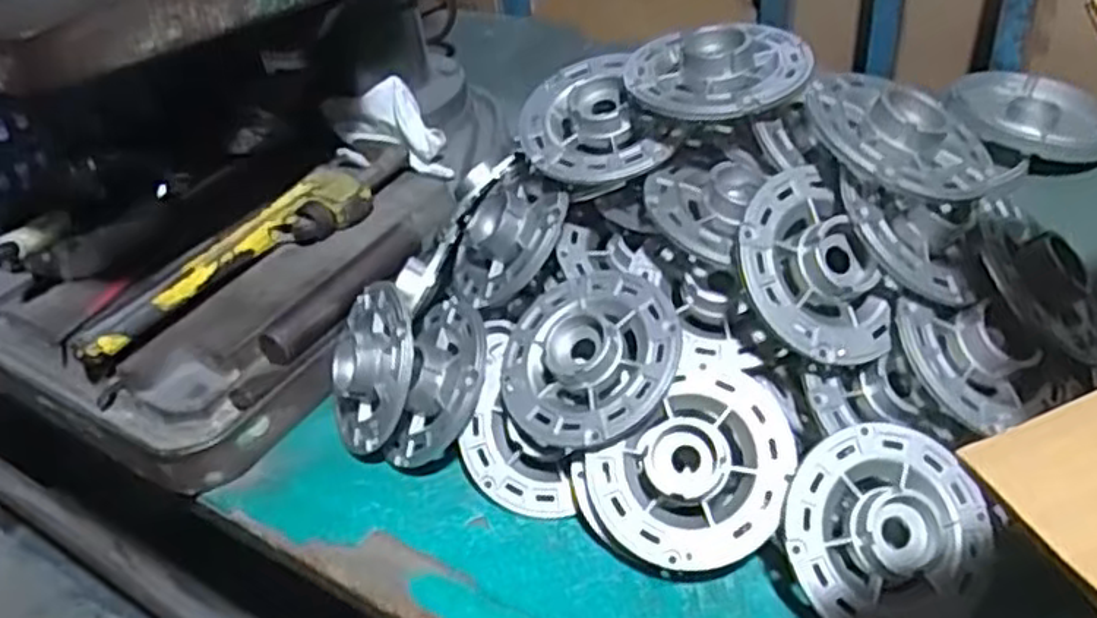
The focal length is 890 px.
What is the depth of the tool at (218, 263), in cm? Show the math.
Opposite edges: (74, 354), (366, 182)
Actual size across the view ~ 24.7 cm
Size in pixels = sqrt((366 - 74)**2 + (354 - 182)**2) = 339 px
Depth = focal length * actual size / size in pixels = 890 * 24.7 / 339 = 64.8 cm
